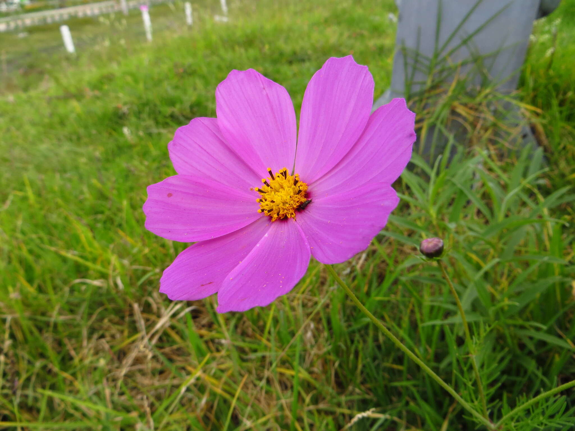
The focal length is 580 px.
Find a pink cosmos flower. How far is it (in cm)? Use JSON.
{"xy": [277, 184], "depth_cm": 16.8}
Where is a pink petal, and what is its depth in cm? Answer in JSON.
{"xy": [332, 115], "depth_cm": 15.8}
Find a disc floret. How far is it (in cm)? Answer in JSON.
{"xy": [281, 195], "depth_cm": 16.5}
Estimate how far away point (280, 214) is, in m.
0.166
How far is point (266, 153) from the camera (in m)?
0.172
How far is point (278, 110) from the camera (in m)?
0.168
